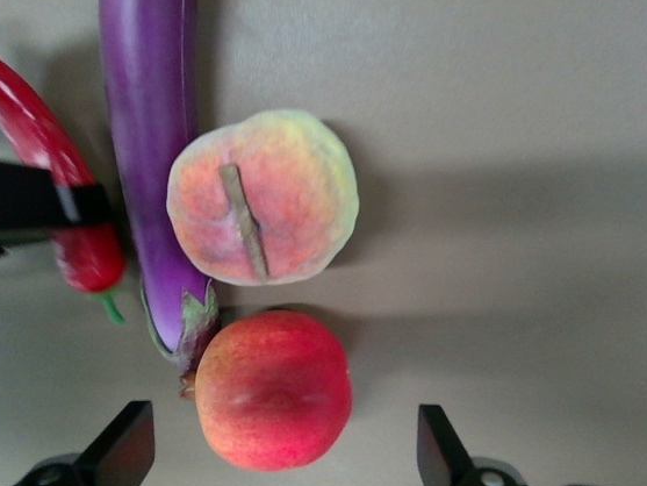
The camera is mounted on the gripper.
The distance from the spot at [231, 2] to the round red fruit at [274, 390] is 18.0cm.
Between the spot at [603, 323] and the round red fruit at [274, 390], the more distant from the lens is the spot at [603, 323].
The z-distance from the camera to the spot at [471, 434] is 25.8cm.
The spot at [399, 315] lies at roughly 24.5cm from the camera.
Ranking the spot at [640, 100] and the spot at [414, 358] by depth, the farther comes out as the spot at [414, 358].
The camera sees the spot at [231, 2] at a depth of 21.3cm.
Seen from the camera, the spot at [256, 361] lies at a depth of 20.1cm.
